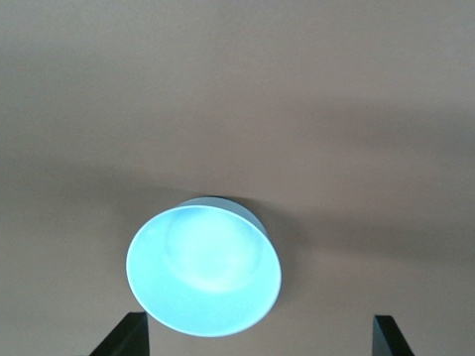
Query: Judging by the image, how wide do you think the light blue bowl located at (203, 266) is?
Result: 4.5 inches
